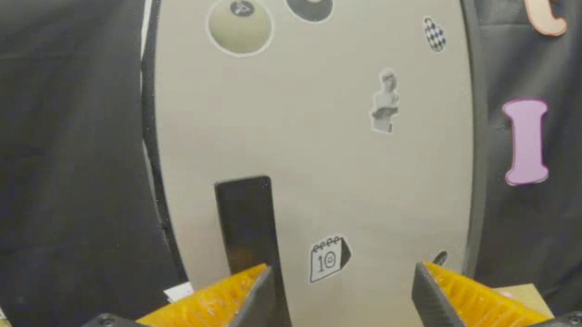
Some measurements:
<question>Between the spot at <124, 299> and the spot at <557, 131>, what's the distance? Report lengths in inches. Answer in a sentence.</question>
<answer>The distance is about 67.8 inches.</answer>
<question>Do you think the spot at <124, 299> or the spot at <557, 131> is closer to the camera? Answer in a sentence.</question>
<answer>The spot at <557, 131> is closer.</answer>
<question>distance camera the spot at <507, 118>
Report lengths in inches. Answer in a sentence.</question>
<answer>The spot at <507, 118> sits about 28.7 inches away.</answer>
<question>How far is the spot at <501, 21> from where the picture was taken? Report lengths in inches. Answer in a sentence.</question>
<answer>That's 26.3 inches.</answer>
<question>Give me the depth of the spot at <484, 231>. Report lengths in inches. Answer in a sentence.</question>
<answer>It's 32.2 inches away.</answer>
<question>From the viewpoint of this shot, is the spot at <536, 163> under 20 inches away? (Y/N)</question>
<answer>N</answer>
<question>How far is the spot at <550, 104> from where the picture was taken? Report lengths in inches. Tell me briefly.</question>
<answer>Roughly 25.4 inches from the viewpoint.</answer>
